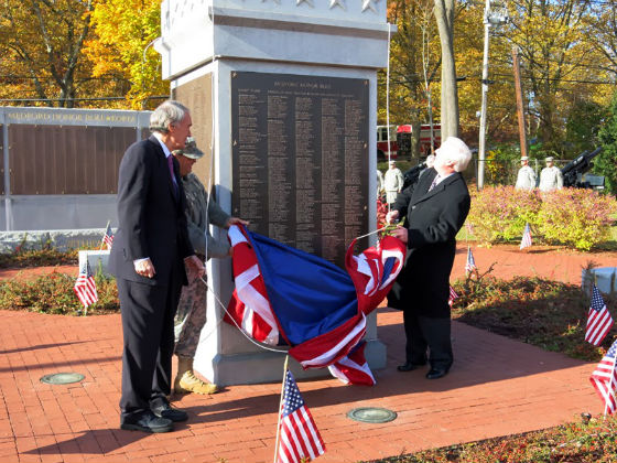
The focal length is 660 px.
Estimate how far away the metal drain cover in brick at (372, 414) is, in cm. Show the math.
Endpoints: (346, 415), (397, 415)
Real size ~ 35.6 cm
Size in pixels = 397 - 346 = 51 px
Distance = focal length * real size / size in pixels = 660 * 35.6 / 51 = 460.7 cm
